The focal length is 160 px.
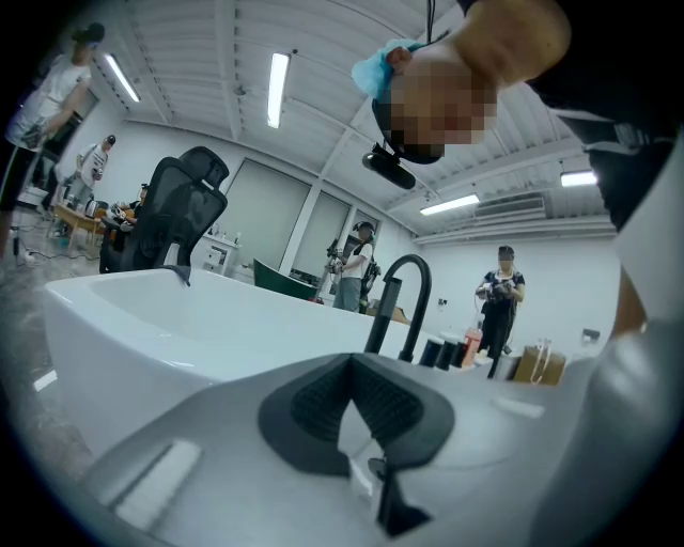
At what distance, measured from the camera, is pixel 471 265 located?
285.8 cm

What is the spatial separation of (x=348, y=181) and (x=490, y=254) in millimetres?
3263

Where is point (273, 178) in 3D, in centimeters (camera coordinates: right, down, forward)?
(-145.6, -191.7, 282.7)

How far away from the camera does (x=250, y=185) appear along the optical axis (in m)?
2.674

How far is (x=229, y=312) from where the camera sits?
54.1 centimetres

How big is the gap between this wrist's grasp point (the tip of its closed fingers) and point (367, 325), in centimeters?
91.1

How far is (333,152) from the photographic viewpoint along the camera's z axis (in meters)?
2.218

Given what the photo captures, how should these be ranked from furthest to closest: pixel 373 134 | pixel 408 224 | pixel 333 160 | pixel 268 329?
pixel 408 224 > pixel 333 160 > pixel 373 134 > pixel 268 329

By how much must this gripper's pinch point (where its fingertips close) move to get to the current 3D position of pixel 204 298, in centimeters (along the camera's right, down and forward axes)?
(-56.7, 4.7, 40.8)

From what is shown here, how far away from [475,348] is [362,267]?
1.458m

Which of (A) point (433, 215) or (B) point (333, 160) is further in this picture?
(A) point (433, 215)

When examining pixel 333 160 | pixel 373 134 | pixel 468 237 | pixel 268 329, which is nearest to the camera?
pixel 268 329

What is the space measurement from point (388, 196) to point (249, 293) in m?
3.407

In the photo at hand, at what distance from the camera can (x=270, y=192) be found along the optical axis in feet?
9.324

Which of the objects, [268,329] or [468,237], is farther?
[468,237]

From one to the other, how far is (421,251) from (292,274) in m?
3.424

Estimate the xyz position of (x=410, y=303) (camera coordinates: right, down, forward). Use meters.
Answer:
(1.717, 0.797, 3.991)

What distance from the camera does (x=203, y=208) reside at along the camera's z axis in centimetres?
68.4

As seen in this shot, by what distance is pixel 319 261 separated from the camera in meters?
3.309

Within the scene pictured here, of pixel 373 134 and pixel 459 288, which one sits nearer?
pixel 373 134

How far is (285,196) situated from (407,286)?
3627mm

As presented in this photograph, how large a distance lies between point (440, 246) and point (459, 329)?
2068 millimetres

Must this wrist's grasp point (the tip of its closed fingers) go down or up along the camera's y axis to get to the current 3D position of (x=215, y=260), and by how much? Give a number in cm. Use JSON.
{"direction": "up", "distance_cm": 24.6}

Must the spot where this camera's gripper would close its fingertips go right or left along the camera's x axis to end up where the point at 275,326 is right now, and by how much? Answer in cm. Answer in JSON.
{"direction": "left", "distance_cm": 29.6}

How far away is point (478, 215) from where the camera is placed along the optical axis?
2310 mm

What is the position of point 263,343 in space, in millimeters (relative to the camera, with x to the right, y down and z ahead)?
(-298, 256, 524)

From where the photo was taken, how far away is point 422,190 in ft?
8.529
